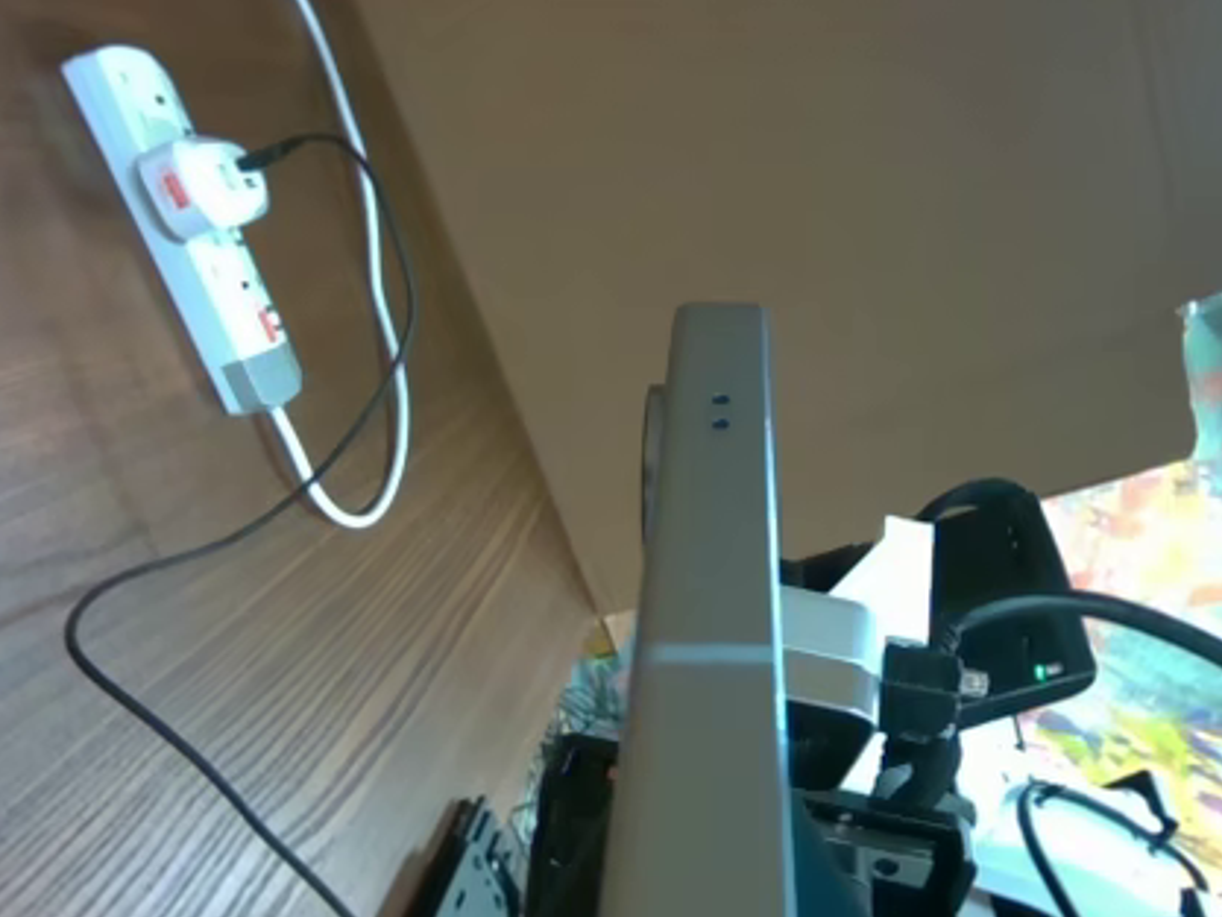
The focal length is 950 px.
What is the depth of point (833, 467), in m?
0.99
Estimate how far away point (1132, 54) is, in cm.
82.7
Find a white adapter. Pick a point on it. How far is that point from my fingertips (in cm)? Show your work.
Where the fingertips would meet: pixel (704, 845), depth ≈ 9.5 cm
White adapter: pixel (189, 188), depth ≈ 49.3 cm
Forward = object depth − fingertip depth = 49.3 − 9.5 = 39.8 cm
Right of the fingertips ≈ -27.4 cm
Down from the fingertips ≈ -20.1 cm
Total distance = √(forward² + right² + down²) = √(39.8² + (-27.4)² + (-20.1)²) = 52.3 cm
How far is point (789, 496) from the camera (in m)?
1.02
